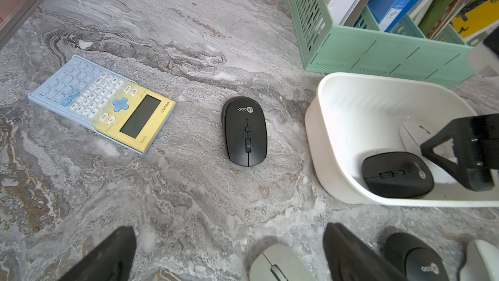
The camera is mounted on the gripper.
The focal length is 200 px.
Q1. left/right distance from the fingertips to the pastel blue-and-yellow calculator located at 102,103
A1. 0.162 m to the left.

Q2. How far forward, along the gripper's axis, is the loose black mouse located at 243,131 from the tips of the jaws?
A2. Approximately 0.159 m.

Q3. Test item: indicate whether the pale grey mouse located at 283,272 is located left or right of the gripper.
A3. Right.

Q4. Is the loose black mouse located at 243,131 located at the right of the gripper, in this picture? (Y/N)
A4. Y.

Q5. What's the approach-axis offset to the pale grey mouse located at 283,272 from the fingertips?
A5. Approximately 0.046 m.

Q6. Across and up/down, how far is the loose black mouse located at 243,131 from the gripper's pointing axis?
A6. 0.018 m to the right, 0.044 m down.

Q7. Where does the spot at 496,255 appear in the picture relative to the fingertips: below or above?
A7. Below.

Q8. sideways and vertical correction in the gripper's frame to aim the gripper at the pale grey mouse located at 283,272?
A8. 0.051 m to the right, 0.122 m down.

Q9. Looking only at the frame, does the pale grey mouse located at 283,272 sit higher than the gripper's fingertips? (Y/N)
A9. N.

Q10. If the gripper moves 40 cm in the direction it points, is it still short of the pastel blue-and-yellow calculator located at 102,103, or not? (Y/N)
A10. N.

